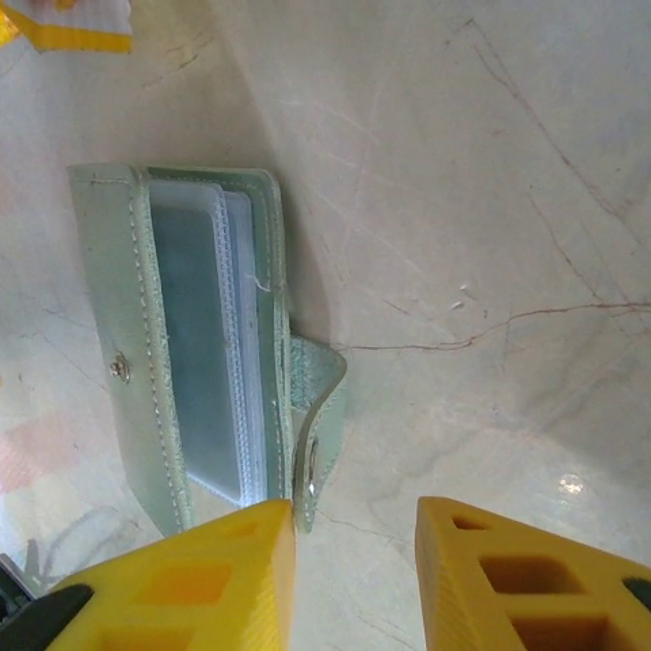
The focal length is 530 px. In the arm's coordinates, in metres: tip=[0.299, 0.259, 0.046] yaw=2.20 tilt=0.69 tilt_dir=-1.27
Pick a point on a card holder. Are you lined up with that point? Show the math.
Card holder: pixel (122, 341)
Going straight down, the gripper lands at: (449, 451)
Gap right in the picture: about -0.076 m
Gap up in the picture: about 0.021 m
Picture right, in the arm's axes = (cos(yaw), sin(yaw)) = (cos(2.20), sin(2.20)) = (-0.589, 0.808)
Picture up, in the arm's axes = (-sin(yaw), cos(yaw)) = (-0.808, -0.589)
Move = gap right * picture right + gap up * picture up = -0.076 * (-0.589, 0.808) + 0.021 * (-0.808, -0.589) = (0.028, -0.074) m
Goal = tip + move = (0.299, 0.259) + (0.028, -0.074) = (0.327, 0.185) m
Length of the move = sqrt(0.028^2 + (-0.074)^2) = 0.079 m
Lined up (within 0.02 m)? 0.079 >= 0.02, so no
